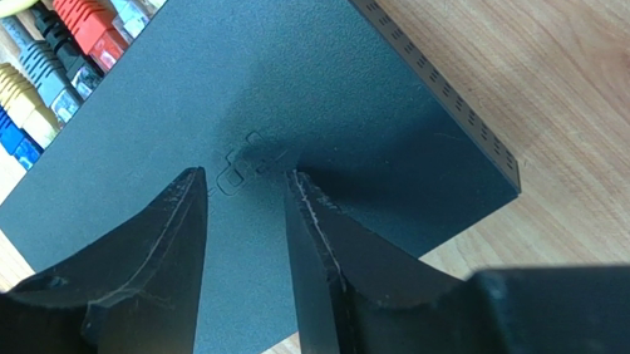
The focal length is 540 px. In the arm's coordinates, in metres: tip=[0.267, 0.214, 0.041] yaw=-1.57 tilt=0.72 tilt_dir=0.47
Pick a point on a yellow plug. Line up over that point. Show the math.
Yellow plug: at (15, 92)
Where the gripper would land: (257, 176)
Error right in the picture ≈ -0.097 m
Error up in the picture ≈ 0.016 m
Picture right, in the arm's axes = (cos(yaw), sin(yaw)) = (cos(-1.57), sin(-1.57)) = (0.001, -1.000)
Picture up, in the arm's axes = (-sin(yaw), cos(yaw)) = (1.000, 0.001)
Move = error right × picture right + error up × picture up = -0.097 × (0.001, -1.000) + 0.016 × (1.000, 0.001) = (0.016, 0.097) m
New position = tip + move = (0.267, 0.214) + (0.016, 0.097) = (0.283, 0.311) m
Distance to move = √(0.016² + 0.097²) = 0.098 m
Lined up already (within 0.02 m)? 0.098 ≥ 0.02, so no
